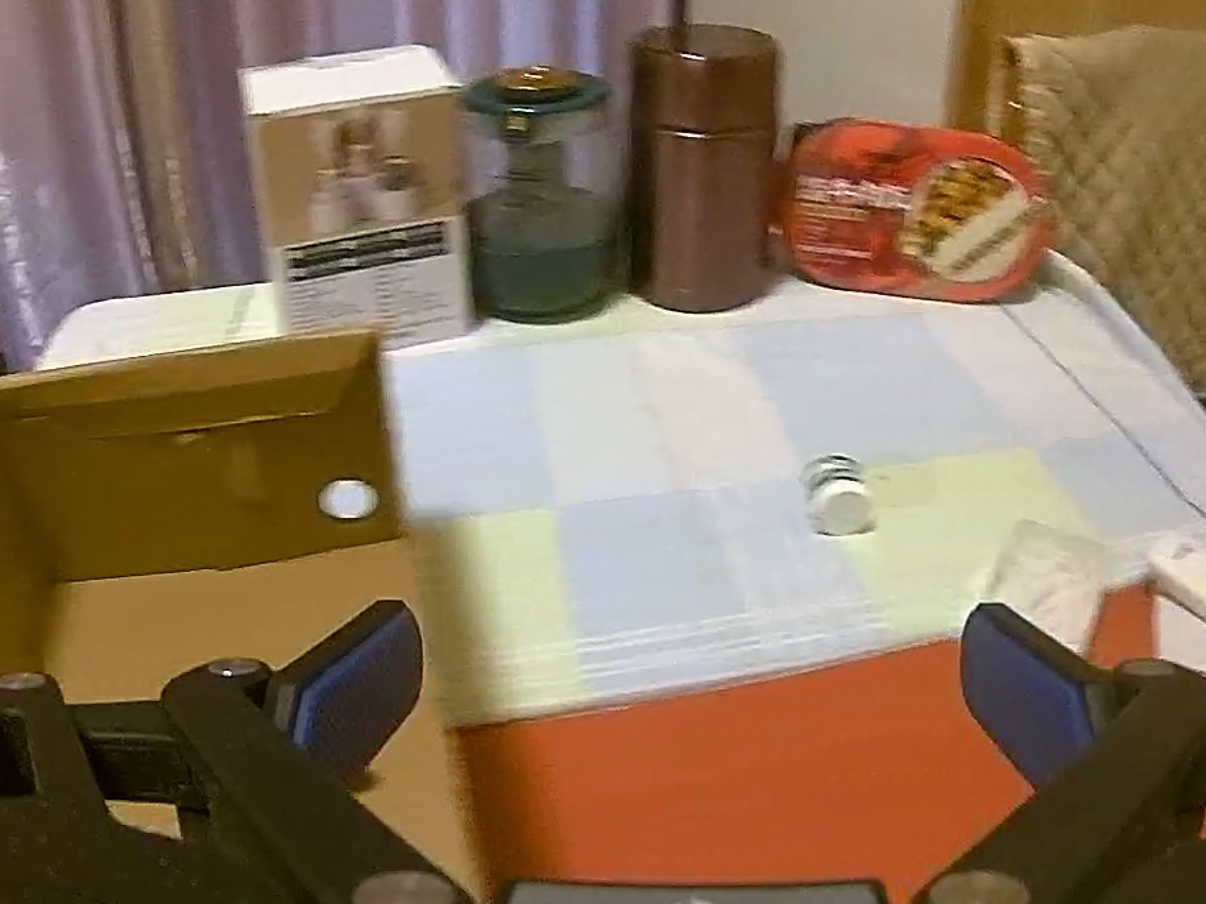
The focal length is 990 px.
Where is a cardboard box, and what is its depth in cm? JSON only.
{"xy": [356, 142], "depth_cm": 57.6}
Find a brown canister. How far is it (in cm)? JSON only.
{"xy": [700, 83], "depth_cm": 65.0}
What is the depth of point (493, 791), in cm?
37.6
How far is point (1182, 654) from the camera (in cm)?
43.0
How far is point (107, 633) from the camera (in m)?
0.420
